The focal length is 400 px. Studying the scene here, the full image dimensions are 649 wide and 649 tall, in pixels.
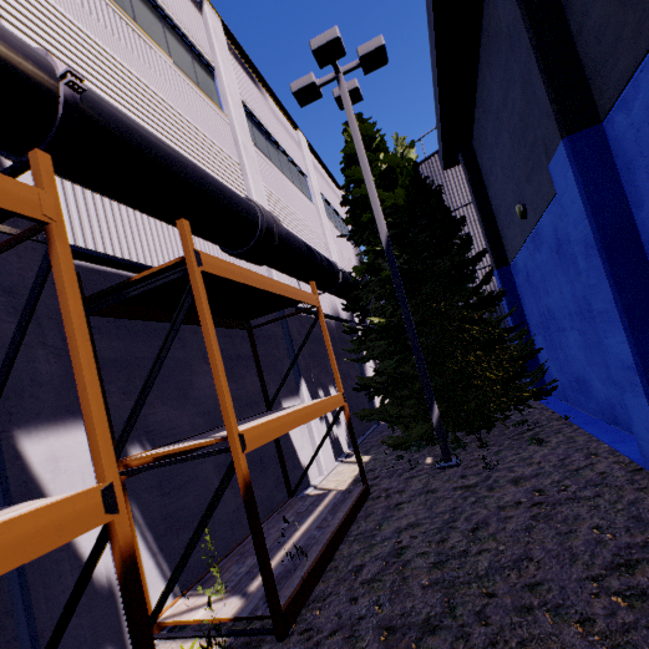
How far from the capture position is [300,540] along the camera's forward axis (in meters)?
6.14

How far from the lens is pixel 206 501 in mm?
6343

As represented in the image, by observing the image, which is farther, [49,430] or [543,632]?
[49,430]

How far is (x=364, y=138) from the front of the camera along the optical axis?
15.3m

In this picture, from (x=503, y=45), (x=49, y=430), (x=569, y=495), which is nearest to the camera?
(x=49, y=430)

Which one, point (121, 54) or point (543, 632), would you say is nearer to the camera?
point (543, 632)

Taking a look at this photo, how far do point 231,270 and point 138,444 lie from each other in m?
2.76

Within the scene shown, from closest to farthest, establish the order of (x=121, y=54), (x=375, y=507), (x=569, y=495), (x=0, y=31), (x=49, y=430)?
1. (x=0, y=31)
2. (x=49, y=430)
3. (x=569, y=495)
4. (x=375, y=507)
5. (x=121, y=54)

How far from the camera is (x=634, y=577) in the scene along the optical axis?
3.74 meters

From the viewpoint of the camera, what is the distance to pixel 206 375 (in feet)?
24.3

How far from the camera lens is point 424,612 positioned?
3.94 meters

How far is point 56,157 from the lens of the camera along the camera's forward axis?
13.7 ft

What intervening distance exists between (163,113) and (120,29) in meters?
1.58

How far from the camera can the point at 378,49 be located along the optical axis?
391 inches

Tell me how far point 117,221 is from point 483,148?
12488 mm

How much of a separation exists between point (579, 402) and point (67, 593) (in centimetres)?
1192

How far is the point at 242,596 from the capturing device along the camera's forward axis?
4.76 m

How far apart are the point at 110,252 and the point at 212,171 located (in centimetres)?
506

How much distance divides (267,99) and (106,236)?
1385 cm

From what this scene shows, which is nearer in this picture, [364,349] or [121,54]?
[121,54]

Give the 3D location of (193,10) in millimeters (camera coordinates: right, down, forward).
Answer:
(-3926, -9245, 12449)

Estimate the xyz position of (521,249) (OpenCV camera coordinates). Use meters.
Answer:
(6.12, -2.28, 12.86)

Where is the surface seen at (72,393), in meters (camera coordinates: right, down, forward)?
(-2.95, 0.81, 4.54)
